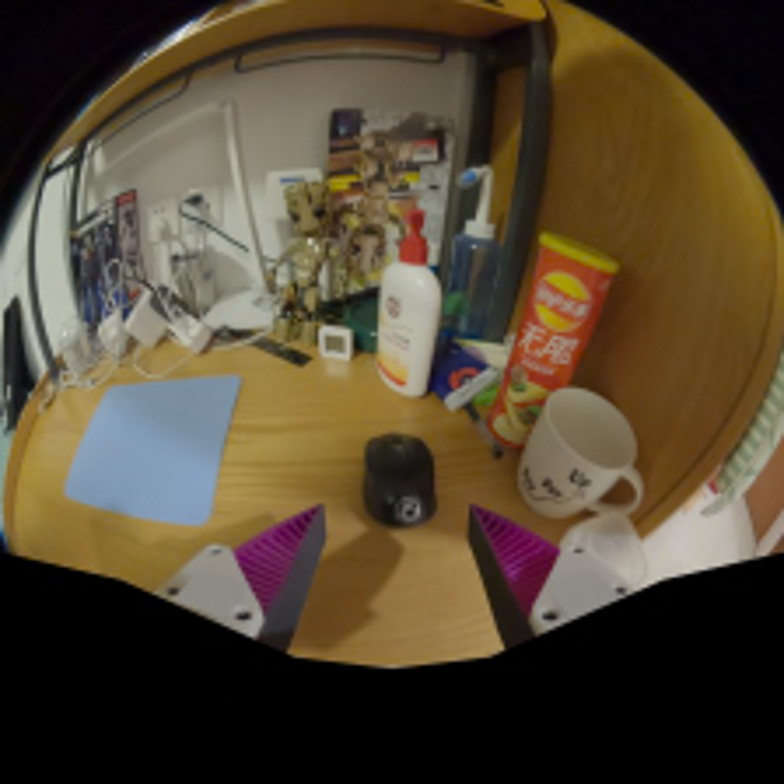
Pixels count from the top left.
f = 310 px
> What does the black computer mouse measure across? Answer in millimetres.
about 52 millimeters
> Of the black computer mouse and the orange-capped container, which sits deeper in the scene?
the black computer mouse
